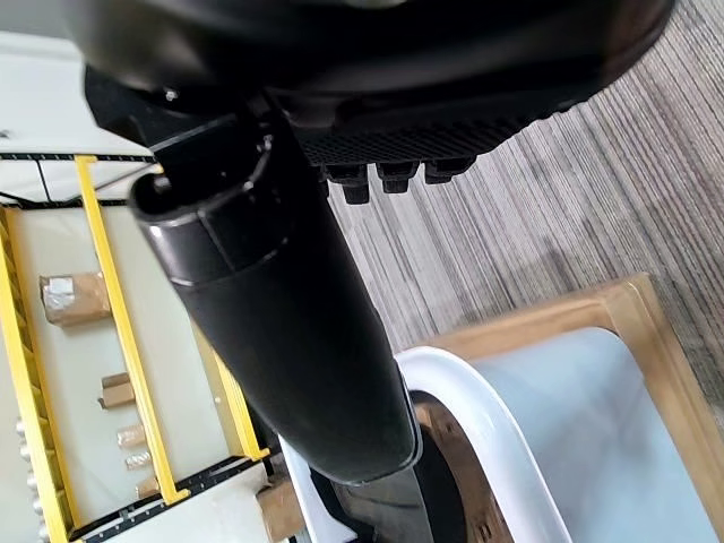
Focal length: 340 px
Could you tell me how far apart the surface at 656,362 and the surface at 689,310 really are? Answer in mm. About 81 mm.
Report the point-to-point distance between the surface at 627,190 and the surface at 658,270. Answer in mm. About 117 mm.
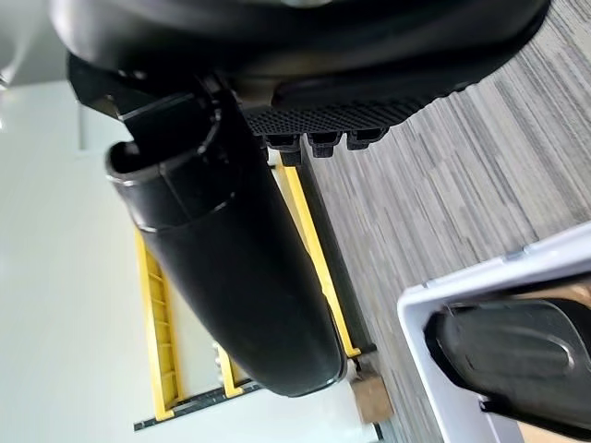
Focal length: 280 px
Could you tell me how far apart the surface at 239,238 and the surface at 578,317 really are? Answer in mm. About 379 mm.
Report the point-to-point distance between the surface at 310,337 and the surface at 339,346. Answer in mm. About 20 mm.
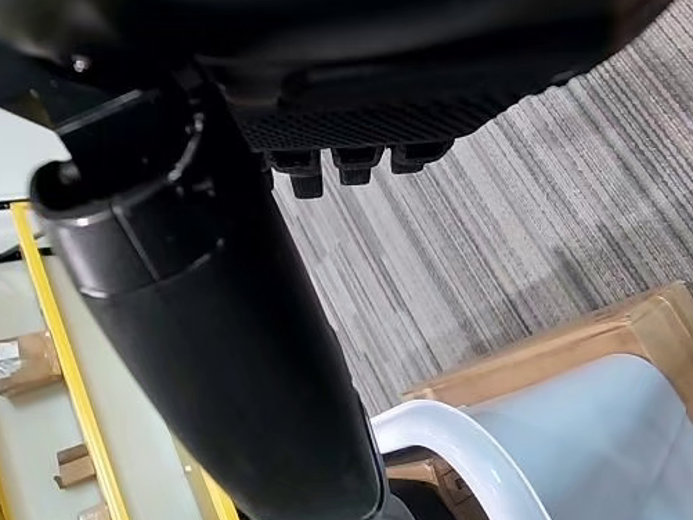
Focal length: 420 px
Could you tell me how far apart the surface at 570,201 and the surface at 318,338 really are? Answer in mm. About 609 mm.
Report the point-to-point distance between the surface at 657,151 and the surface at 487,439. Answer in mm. About 413 mm.
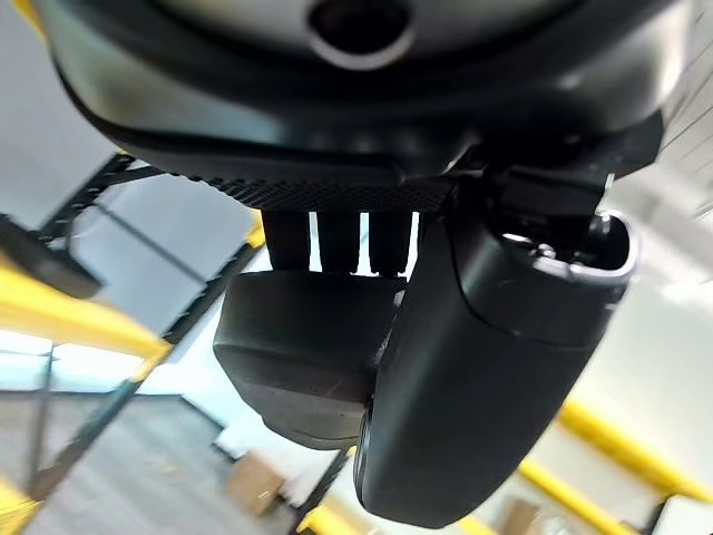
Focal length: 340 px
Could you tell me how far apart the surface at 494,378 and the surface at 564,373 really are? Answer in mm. About 13 mm.
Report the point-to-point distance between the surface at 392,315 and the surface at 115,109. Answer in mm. About 76 mm.
